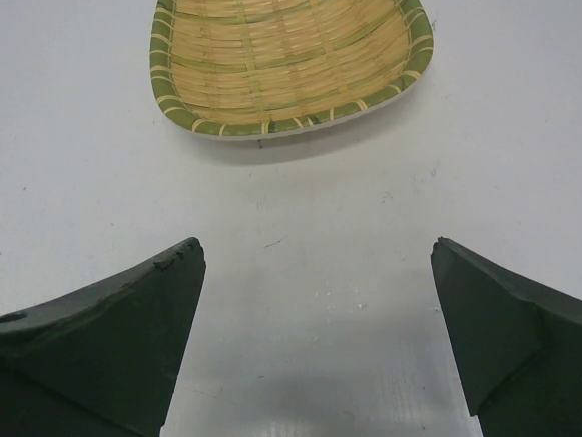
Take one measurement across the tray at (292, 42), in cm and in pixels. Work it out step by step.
Physical size ≈ 16.9 cm
Edges: (149, 49), (433, 49)
Apparent size = 433 − 149 = 284 px
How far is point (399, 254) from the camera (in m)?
0.200
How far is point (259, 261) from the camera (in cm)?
20.5
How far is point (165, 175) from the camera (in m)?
0.235
